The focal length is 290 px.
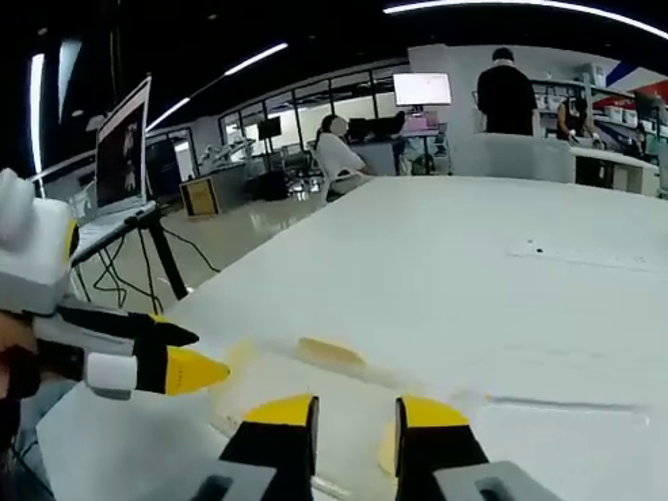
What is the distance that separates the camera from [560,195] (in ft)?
1.97

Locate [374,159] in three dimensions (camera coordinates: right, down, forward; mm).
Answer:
(525, -1210, 3601)

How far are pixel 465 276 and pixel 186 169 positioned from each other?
236.10 inches

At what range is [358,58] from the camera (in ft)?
12.68

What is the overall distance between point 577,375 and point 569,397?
26 millimetres

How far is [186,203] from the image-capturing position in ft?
14.64

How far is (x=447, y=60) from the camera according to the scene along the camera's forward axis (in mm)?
3152

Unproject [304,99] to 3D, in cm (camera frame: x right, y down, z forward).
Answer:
(-57.2, -273.2, 462.7)

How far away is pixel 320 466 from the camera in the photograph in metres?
0.15

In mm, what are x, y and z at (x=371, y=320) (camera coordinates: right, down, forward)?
(39, 73, 288)

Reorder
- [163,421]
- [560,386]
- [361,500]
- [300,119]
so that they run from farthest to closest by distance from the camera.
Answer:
[300,119] → [163,421] → [560,386] → [361,500]

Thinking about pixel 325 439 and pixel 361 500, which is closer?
pixel 361 500

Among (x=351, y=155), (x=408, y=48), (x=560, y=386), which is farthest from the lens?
(x=408, y=48)

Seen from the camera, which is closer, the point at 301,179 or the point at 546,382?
the point at 546,382

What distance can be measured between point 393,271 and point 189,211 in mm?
4929

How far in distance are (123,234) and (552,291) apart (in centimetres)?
62.8

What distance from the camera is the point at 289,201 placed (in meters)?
4.02

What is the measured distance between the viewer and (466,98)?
10.543 ft

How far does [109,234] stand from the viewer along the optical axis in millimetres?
366

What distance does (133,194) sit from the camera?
1.360 ft

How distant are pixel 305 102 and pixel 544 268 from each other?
16.942 feet

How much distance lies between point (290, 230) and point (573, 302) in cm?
54.3

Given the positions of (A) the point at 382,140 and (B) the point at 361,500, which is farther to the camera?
(A) the point at 382,140
